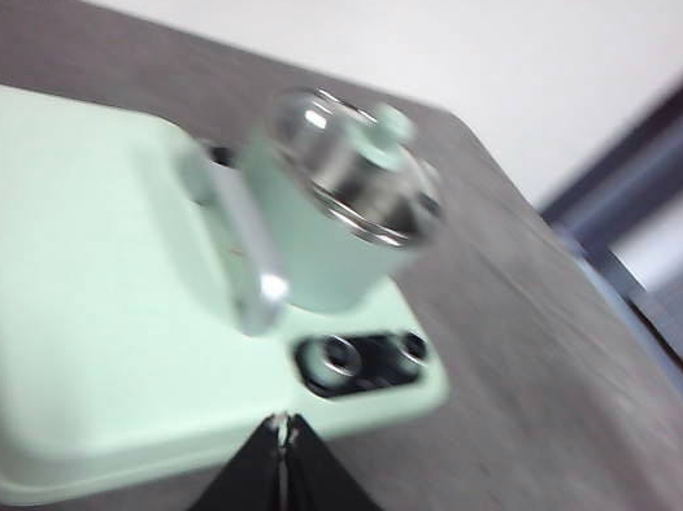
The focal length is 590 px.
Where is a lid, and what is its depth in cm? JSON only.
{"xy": [346, 156], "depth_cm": 42.7}
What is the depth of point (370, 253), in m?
0.401
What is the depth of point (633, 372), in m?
0.809
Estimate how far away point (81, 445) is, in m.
0.259
